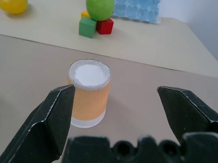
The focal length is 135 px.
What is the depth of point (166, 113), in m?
0.090
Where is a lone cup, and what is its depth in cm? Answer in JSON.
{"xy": [89, 93], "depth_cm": 16.8}
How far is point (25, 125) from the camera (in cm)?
5.5
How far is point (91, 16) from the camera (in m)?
0.380
